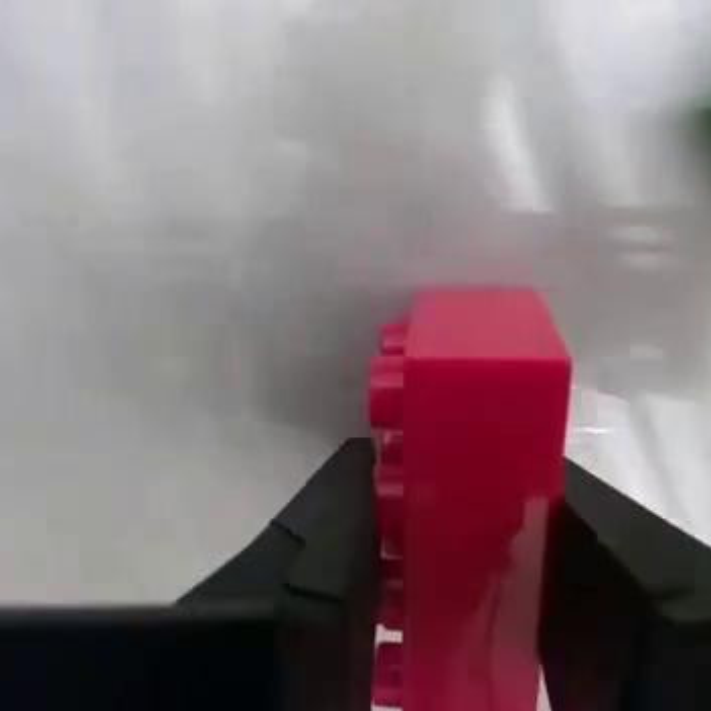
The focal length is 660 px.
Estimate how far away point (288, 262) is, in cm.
10.5
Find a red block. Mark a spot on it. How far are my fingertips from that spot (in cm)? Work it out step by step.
Where the fingertips would meet: pixel (434, 479), depth ≈ 10.9 cm
Red block: pixel (466, 398), depth ≈ 7.6 cm
Forward = object depth - fingertip depth = 7.6 - 10.9 = -3.3 cm
Right of the fingertips ≈ 0.1 cm
Down from the fingertips ≈ -1.5 cm
Total distance = √(forward² + right² + down²) = √((-3.3)² + 0.1² + (-1.5)²) = 3.6 cm
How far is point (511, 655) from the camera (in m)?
0.087
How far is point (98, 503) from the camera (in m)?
0.119
